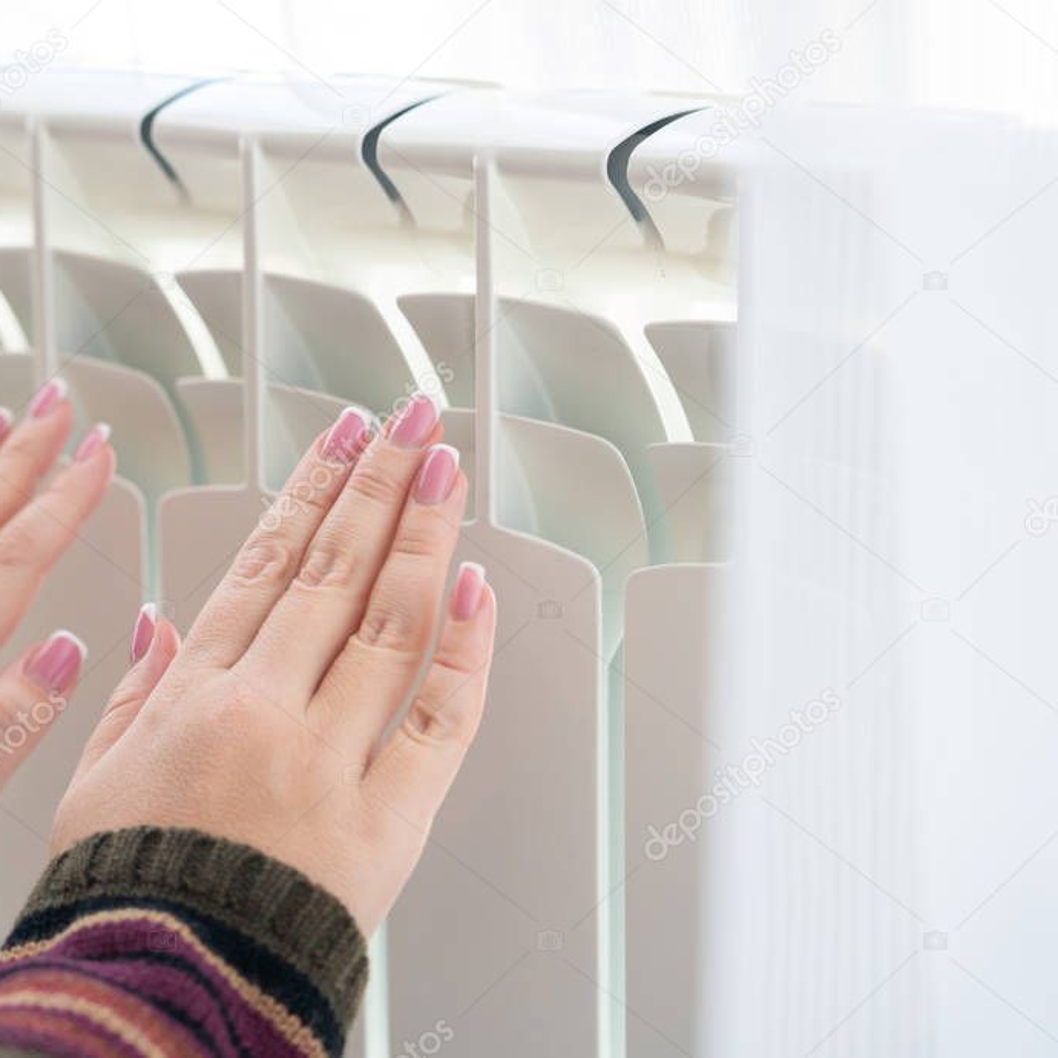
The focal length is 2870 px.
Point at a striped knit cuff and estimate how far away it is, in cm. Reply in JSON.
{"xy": [216, 906], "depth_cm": 88.7}
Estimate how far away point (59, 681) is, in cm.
109.2
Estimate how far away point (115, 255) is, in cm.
108.4
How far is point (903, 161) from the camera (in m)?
0.88
